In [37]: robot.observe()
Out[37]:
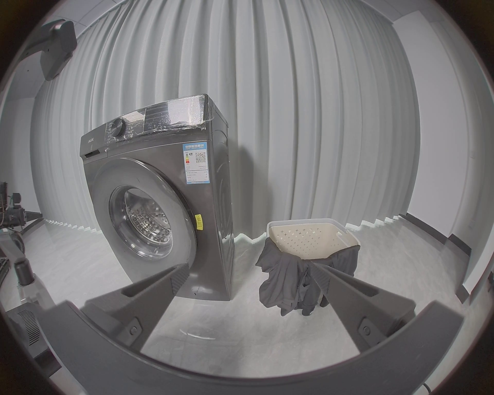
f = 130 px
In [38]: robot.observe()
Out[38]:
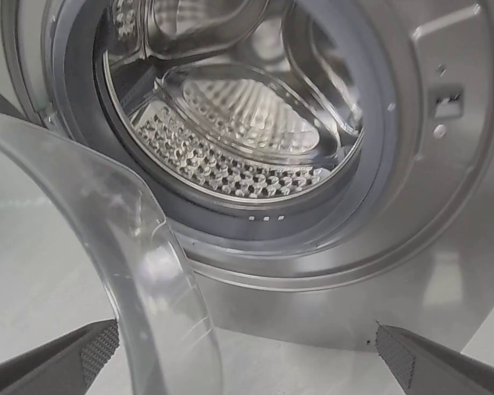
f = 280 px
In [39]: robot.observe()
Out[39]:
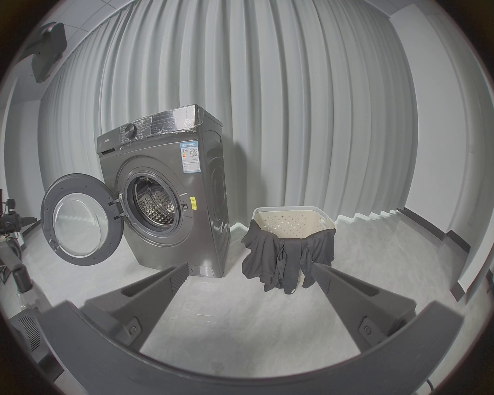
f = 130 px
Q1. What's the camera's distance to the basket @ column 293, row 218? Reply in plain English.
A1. About 75.9 cm.

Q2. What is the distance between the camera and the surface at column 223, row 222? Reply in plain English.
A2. Depth: 78.3 cm.

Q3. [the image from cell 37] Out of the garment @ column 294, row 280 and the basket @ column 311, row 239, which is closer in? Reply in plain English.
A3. That would be the garment.

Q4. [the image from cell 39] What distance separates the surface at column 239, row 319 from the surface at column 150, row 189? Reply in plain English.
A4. It's about 93.5 cm.

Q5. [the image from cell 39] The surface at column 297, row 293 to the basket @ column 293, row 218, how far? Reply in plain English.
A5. About 41.3 cm apart.

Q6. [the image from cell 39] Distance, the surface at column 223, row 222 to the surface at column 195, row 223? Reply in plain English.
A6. About 25.8 cm apart.

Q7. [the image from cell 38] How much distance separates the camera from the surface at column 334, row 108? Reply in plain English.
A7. 46.9 cm from the camera.

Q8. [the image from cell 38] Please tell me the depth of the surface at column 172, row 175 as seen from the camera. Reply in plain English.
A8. Looks like 38.4 cm.

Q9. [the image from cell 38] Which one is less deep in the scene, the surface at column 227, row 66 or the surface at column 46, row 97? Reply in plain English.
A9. That would be the surface at column 46, row 97.

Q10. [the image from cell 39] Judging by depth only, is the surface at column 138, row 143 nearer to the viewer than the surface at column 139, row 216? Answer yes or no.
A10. yes

